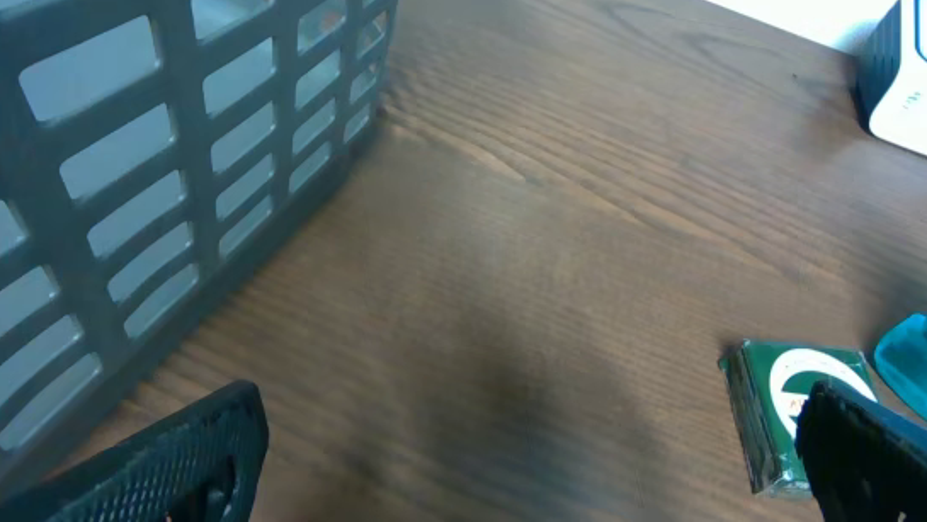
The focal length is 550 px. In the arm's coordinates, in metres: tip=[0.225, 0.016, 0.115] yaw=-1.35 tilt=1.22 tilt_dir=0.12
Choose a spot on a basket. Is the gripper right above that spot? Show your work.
Basket: at (187, 26)
Going straight down, the gripper lands: below the picture
Error right in the picture ≈ -0.081 m
Error up in the picture ≈ 0.069 m
Picture right, in the arm's axes = (cos(yaw), sin(yaw)) = (cos(-1.35), sin(-1.35)) = (0.219, -0.976)
Picture up, in the arm's axes = (-sin(yaw), cos(yaw)) = (0.976, 0.219)
Move = error right · picture right + error up · picture up = -0.081 · (0.219, -0.976) + 0.069 · (0.976, 0.219) = (0.050, 0.094) m
Goal = tip + move = (0.225, 0.016) + (0.050, 0.094) = (0.275, 0.110) m
Length of the move = √(0.050² + 0.094²) = 0.106 m
Lined up (within 0.02 m)? 0.106 ≥ 0.02, so no
